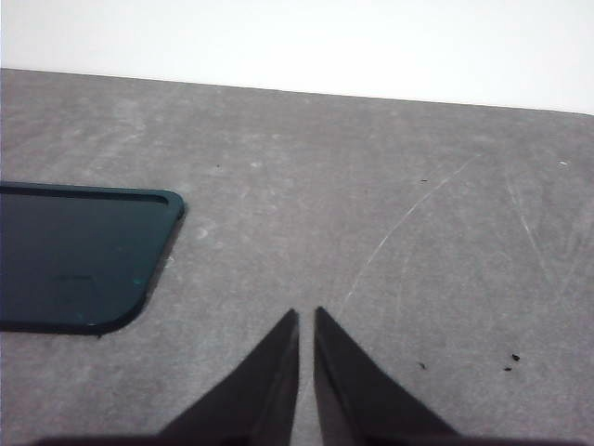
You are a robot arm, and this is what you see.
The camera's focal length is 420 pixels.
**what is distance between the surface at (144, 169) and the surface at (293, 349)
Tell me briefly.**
The distance is about 0.377 meters.

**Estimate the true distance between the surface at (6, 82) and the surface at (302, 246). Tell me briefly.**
Close to 0.568 meters.

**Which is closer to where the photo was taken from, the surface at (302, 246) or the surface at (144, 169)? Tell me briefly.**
The surface at (302, 246) sits closer.

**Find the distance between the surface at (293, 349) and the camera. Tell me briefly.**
The camera is 0.101 meters from the surface at (293, 349).

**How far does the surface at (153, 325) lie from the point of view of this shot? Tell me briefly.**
0.262 meters or so.

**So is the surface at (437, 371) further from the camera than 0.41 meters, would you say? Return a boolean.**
false

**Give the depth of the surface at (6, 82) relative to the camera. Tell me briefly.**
Its depth is about 0.621 meters.

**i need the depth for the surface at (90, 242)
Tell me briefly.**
Roughly 0.319 meters.

